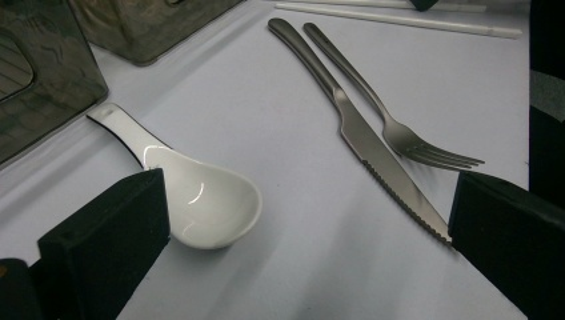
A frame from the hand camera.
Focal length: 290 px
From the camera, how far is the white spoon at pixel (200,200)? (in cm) 15 cm.
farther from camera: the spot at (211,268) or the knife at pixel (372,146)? The knife at pixel (372,146).
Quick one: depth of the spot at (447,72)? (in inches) 10 in.
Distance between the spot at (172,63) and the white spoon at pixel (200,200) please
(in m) 0.13 m.
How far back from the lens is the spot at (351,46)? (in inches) 10 in.
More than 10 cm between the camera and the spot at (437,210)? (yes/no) Yes.
